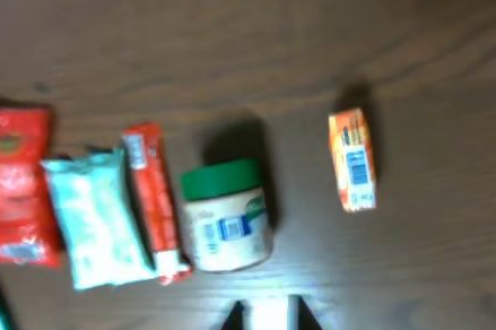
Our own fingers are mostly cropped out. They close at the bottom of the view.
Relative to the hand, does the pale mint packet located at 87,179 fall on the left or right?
left
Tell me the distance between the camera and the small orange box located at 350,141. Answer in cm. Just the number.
26.8
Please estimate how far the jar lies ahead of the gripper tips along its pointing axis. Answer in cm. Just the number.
17.7
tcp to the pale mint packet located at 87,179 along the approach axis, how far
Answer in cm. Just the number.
24.5
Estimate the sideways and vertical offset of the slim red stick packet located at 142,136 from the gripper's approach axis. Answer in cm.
11.4 to the left and 2.4 down
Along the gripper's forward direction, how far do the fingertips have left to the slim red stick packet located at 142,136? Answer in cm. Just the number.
26.6
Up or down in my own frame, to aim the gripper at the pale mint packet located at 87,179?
down
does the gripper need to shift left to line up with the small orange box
No.
